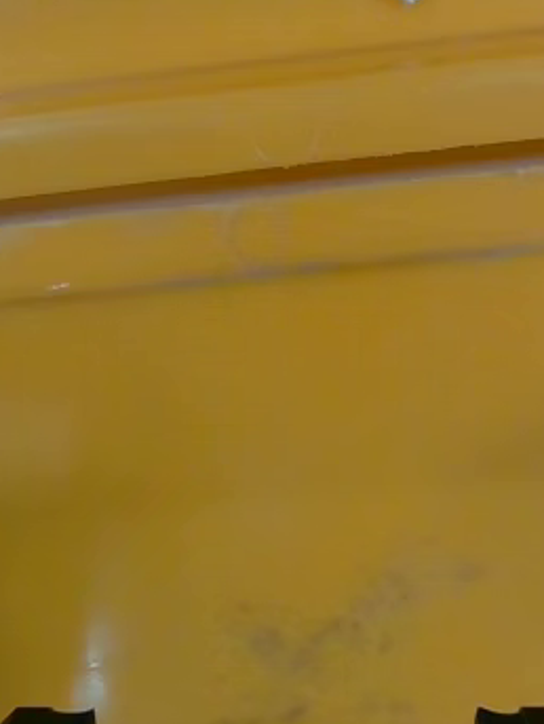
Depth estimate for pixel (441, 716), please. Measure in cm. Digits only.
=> 27.2
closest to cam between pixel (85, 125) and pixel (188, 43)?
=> pixel (85, 125)
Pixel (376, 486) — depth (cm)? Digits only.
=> 24.5
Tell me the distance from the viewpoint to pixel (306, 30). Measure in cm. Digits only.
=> 20.3
